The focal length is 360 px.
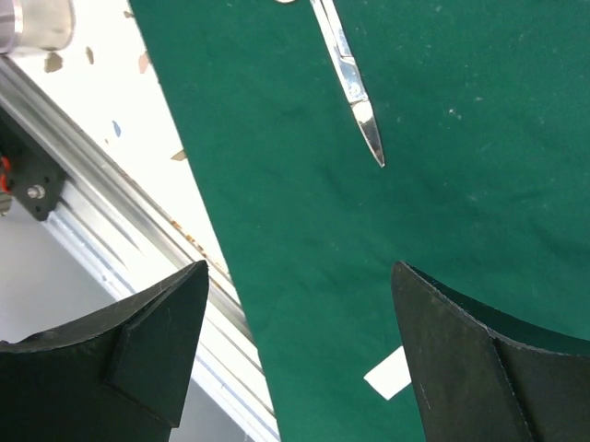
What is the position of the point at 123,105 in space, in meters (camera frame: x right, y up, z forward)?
(-0.142, 0.096, 0.285)

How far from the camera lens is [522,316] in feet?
0.697

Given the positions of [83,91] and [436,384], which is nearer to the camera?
[436,384]

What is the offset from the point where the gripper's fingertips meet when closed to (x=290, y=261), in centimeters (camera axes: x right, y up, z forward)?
(-0.7, -0.7, 11.6)

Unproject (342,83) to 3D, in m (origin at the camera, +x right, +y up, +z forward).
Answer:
(0.023, 0.084, 0.212)

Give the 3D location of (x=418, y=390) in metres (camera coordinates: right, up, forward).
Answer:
(0.037, -0.053, 0.116)

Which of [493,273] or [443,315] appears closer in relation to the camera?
[443,315]

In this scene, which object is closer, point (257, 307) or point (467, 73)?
point (467, 73)

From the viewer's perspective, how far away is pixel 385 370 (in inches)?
10.33

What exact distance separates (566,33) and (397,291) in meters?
0.145

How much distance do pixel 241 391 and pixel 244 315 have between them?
0.278 feet

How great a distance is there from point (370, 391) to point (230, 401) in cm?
14.3

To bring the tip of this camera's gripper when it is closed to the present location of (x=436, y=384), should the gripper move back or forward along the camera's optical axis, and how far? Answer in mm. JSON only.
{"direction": "back", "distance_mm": 50}

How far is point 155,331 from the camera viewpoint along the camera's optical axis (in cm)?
9.5

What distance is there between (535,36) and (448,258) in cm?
12.2

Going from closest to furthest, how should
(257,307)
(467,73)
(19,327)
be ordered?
1. (467,73)
2. (257,307)
3. (19,327)

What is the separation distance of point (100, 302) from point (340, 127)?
314 millimetres

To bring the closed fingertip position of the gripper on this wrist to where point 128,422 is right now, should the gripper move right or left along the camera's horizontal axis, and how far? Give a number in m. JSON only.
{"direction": "left", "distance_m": 0.038}

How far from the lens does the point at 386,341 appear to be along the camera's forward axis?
255 millimetres

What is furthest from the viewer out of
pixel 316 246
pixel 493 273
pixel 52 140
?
pixel 52 140

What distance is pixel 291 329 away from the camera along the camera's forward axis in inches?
11.20

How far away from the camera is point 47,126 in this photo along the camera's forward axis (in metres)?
0.329

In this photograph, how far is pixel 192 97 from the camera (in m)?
0.256

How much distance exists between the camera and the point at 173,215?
30.1 centimetres

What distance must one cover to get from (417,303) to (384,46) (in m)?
0.148

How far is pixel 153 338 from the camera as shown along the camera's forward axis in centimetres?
9.4

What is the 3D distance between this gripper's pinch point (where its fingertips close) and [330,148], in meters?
0.104
